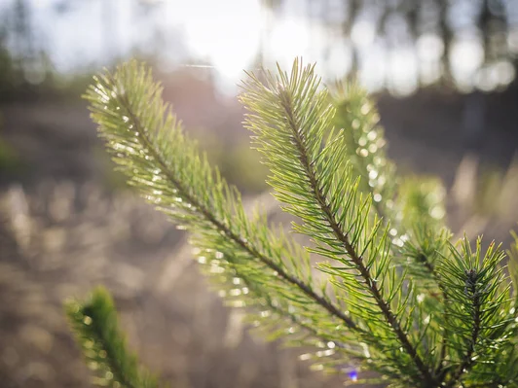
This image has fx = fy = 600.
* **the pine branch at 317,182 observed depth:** 383mm
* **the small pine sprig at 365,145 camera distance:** 570mm
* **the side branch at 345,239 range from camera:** 383mm
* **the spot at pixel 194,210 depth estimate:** 462mm
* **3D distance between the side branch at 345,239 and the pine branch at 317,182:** 41mm
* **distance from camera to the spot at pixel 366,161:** 569mm
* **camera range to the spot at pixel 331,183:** 385mm
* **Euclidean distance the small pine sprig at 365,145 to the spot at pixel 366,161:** 16mm
